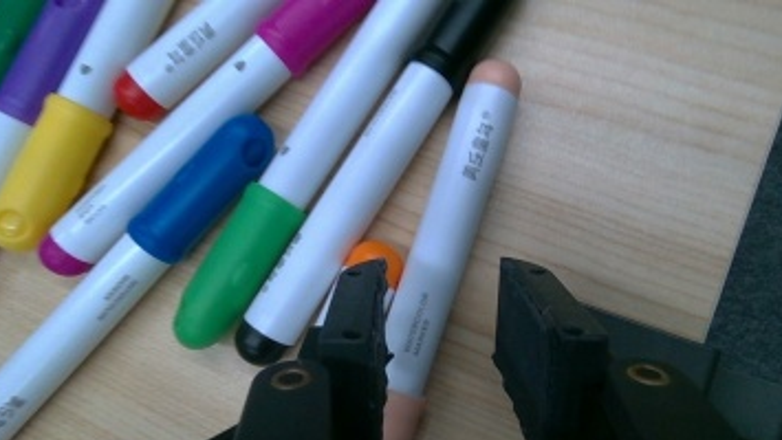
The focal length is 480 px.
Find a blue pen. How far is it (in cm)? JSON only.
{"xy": [168, 227], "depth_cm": 13.0}
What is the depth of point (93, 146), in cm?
14.4
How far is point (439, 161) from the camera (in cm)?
12.9
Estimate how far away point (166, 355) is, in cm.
14.1
